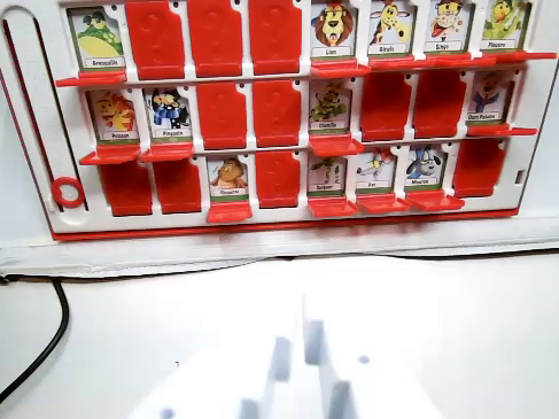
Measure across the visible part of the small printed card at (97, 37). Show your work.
Physical size: about 2.6 cm
Opposite edges: (74, 42), (119, 33)
Size in pixels = sqrt((119 - 74)^2 + (42 - 33)^2) = 46 px
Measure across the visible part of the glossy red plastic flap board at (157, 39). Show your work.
Physical size: about 2.7 cm
Opposite edges: (131, 43), (182, 37)
Size in pixels = sqrt((182 - 131)^2 + (43 - 37)^2) = 51 px
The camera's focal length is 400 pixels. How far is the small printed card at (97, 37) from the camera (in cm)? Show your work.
Distance = focal length * physical size / size in pixels = 400 * 2.6 / 46 = 22.6 cm
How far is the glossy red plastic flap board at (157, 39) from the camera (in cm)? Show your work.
Distance = focal length * physical size / size in pixels = 400 * 2.7 / 51 = 21.2 cm
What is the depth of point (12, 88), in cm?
22.4
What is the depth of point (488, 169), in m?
0.259
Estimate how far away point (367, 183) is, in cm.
26.7
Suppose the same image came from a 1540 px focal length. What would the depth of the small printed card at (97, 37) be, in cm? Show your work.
Distance = focal length * physical size / size in pixels = 1540 * 2.6 / 46 = 87.0 cm
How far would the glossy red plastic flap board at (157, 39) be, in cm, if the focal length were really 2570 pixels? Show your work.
Distance = focal length * physical size / size in pixels = 2570 * 2.7 / 51 = 136.1 cm
